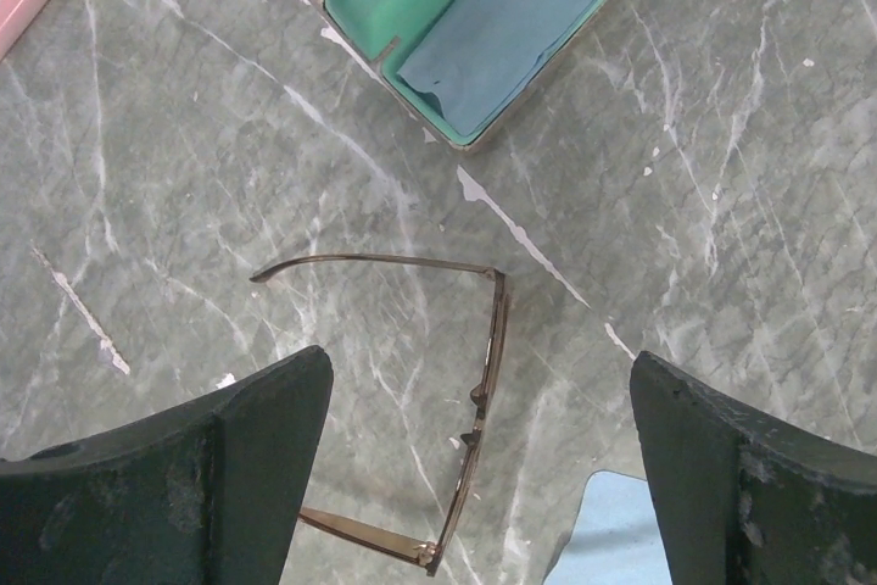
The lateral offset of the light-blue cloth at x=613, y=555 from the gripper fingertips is 6.5 cm to the right.
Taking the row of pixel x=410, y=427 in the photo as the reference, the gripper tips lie above it.
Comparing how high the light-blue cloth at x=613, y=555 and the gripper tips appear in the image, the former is lower.
